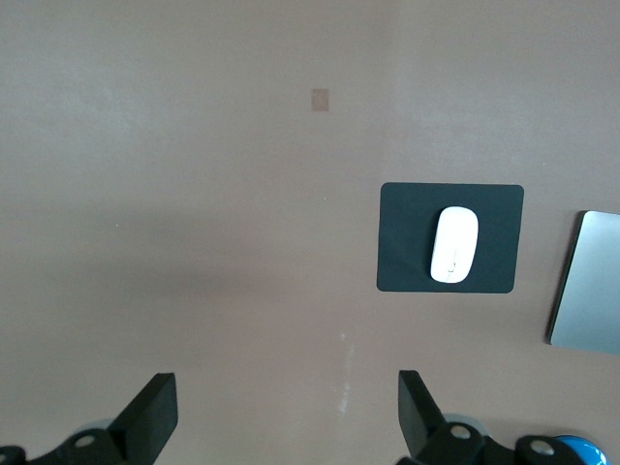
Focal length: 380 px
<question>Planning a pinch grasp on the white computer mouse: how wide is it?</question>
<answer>2.4 in</answer>
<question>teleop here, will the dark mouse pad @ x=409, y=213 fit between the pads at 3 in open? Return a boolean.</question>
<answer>false</answer>
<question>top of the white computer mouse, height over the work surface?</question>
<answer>0.8 in</answer>
